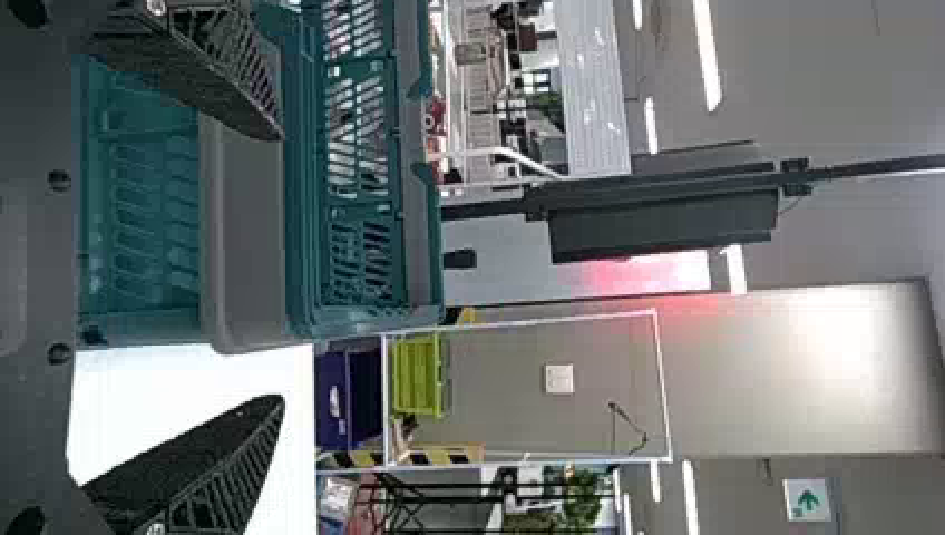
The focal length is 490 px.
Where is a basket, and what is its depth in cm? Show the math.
Position in the image: (422, 351)
Edges: (422, 337), (422, 413)
Size in the image = 413 − 337 = 76 px
Physical size ≈ 30.5 cm
Depth = focal length × physical size / size in the image = 490 × 30.5 / 76 = 196.6 cm
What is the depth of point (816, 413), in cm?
201.1
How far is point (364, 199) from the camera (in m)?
0.555
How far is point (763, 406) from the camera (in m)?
2.051
